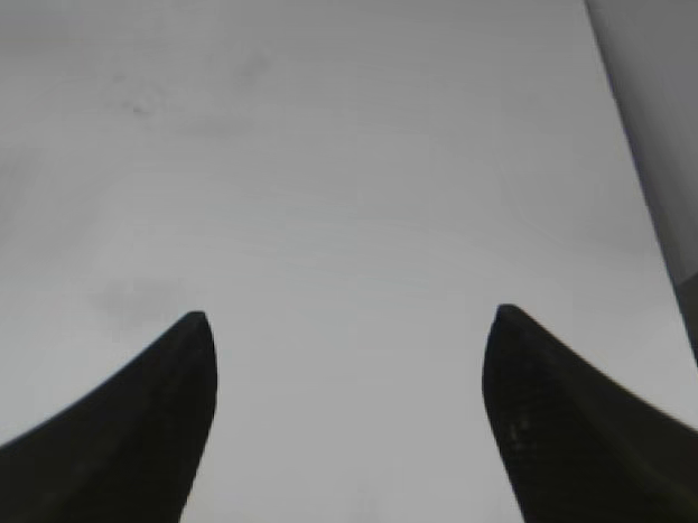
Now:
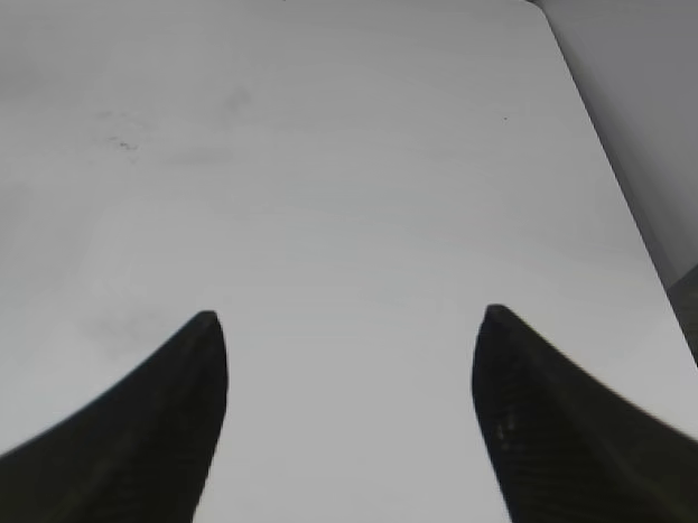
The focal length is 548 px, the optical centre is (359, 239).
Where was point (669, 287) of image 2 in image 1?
[678, 285]
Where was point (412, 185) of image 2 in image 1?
[425, 168]
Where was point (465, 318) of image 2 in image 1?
[469, 309]
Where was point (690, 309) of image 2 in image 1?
[696, 309]
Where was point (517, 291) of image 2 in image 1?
[523, 284]
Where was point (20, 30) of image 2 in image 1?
out of view
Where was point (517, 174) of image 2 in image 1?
[532, 162]
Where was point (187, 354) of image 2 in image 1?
on the gripper
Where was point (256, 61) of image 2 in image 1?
[272, 28]
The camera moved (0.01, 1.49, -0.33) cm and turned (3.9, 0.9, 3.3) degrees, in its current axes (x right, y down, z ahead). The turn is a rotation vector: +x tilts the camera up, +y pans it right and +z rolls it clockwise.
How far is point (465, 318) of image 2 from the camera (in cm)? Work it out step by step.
Match in image 1: (469, 309)
Lens distortion: small
With the camera's turn undone = (469, 309) rotated by (-3.9, -0.9, -3.3) degrees = (466, 341)
Shift in y = 341 - 318 = 23 px
Pixels from centre = 341 - 239 = 102 px
Depth = (focal length · move down - pixels from centre · move ahead) / shift = (548 · 1.49 - 102 · (-0.33)) / 23 = (816.52 - (-33.66)) / 23 = 850.18 / 23 = 37.0 cm
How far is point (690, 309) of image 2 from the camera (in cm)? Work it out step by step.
Match in image 1: (696, 309)
Lens distortion: small
With the camera's turn undone = (696, 309) rotated by (-3.9, -0.9, -3.3) degrees = (692, 327)
Shift in y = 327 - 309 = 18 px
Pixels from centre = 327 - 239 = 88 px
Depth = (focal length · move down - pixels from centre · move ahead) / shift = (548 · 1.49 - 88 · (-0.33)) / 18 = (816.52 - (-29.04)) / 18 = 845.56 / 18 = 47.0 cm
